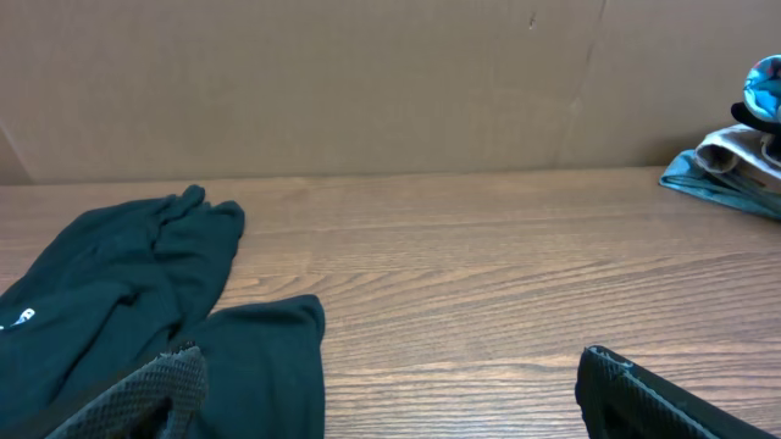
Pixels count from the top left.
> How far must you still advance to be level with the black garment at 120,285?
A: 86.4 cm
B: 42.3 cm
C: 10.2 cm
D: 20.7 cm
D
> how far left or right do the fingers have to go to be in line with the black garment at 120,285
A: 23.3 cm to the right
B: 23.3 cm to the left
B
